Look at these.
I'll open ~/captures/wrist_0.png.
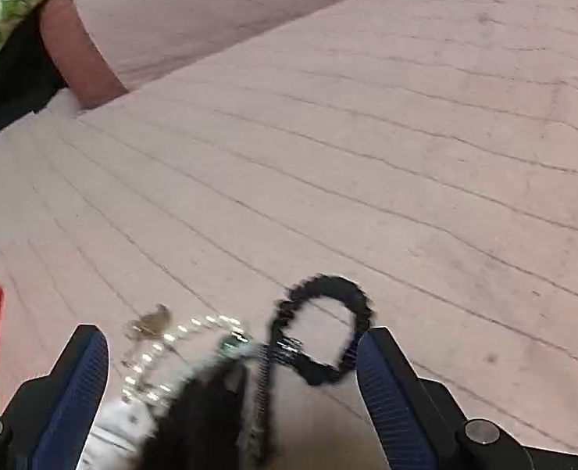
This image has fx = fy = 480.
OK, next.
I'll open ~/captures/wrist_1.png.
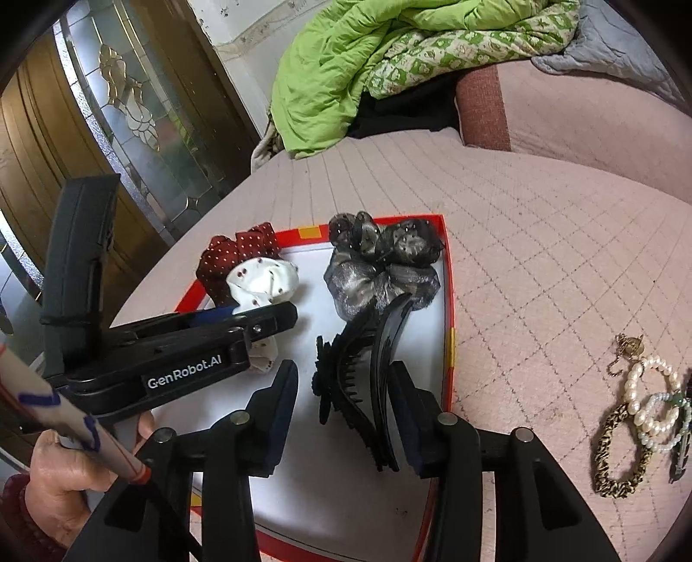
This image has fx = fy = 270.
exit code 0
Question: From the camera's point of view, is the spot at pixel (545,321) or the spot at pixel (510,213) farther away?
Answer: the spot at pixel (510,213)

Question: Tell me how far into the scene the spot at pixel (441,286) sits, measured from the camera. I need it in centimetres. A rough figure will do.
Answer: Roughly 19 centimeters from the viewpoint.

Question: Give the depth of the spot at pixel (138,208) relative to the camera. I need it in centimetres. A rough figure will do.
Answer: Roughly 67 centimeters.

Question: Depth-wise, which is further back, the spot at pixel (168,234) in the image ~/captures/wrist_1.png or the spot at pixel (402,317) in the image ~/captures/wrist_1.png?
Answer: My answer is the spot at pixel (168,234) in the image ~/captures/wrist_1.png.

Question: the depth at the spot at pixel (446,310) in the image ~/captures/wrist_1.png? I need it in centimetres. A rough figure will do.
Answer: Roughly 17 centimeters.

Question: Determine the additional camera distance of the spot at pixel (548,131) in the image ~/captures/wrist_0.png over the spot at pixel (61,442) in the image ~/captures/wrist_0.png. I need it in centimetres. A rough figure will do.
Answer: It's 17 centimeters deeper.

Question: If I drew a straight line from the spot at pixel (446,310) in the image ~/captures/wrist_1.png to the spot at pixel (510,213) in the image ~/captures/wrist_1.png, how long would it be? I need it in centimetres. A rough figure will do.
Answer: Somewhere around 16 centimeters.

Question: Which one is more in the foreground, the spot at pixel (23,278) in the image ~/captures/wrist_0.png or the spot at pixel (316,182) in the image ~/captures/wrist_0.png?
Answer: That's the spot at pixel (316,182) in the image ~/captures/wrist_0.png.

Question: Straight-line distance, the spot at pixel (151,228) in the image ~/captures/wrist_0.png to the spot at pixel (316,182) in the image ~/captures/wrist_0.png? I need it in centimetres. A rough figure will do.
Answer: About 13 centimeters, straight-line.

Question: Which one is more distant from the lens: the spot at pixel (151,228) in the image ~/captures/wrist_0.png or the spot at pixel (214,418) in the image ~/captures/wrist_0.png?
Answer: The spot at pixel (151,228) in the image ~/captures/wrist_0.png lies farther out.

